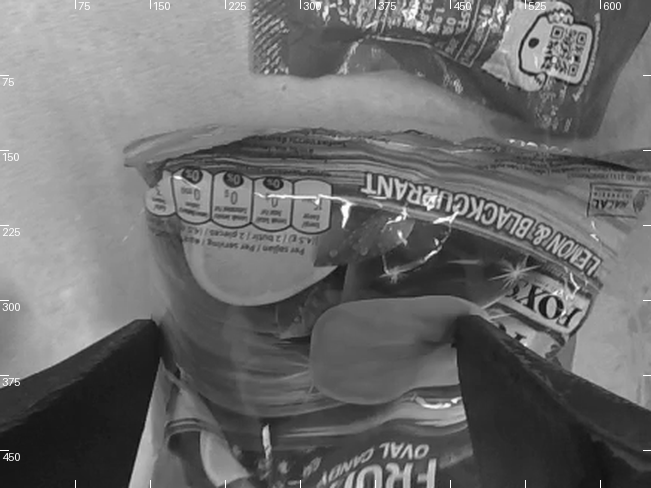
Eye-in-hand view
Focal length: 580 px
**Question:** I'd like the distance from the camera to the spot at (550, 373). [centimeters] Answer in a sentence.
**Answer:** From the lens, the spot at (550, 373) is about 10.2 cm away.

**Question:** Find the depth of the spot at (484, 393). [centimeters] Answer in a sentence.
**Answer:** The scene depth at the spot at (484, 393) is 11.9 cm.

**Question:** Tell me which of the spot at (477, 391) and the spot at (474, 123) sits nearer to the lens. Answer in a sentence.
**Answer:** The nearer to the camera, of the spot at (477, 391) and the spot at (474, 123), is the spot at (477, 391).

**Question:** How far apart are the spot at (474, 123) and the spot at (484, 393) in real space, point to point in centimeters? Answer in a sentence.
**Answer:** A string stretched from the spot at (474, 123) to the spot at (484, 393) would measure 7.3 cm.

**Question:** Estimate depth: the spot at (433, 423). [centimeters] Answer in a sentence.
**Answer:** The distance from the camera to the spot at (433, 423) is 15.3 cm.

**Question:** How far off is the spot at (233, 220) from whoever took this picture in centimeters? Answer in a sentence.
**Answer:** The spot at (233, 220) sits 12.2 cm from the camera.

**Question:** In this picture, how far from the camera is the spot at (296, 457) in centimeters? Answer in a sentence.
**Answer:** The spot at (296, 457) lies at roughly 14.5 cm from the camera.

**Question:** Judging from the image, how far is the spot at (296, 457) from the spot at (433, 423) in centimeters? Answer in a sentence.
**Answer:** The straight-line distance between the spot at (296, 457) and the spot at (433, 423) is 3.7 cm.

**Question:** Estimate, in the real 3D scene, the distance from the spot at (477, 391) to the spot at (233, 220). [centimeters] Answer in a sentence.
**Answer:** The 3D distance between the spot at (477, 391) and the spot at (233, 220) comes to 6.4 cm.

